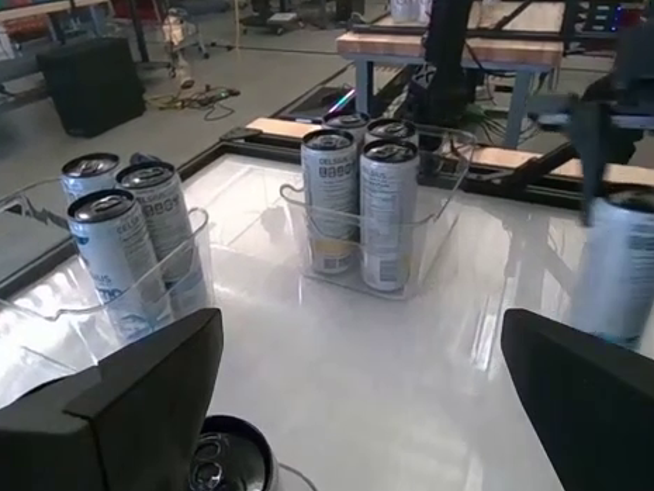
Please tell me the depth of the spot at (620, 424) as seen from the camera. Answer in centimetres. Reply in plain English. Roughly 7 cm.
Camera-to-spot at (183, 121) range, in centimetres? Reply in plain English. Approximately 366 cm.
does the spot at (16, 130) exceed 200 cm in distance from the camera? Yes
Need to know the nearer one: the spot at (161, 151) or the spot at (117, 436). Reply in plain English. The spot at (117, 436).
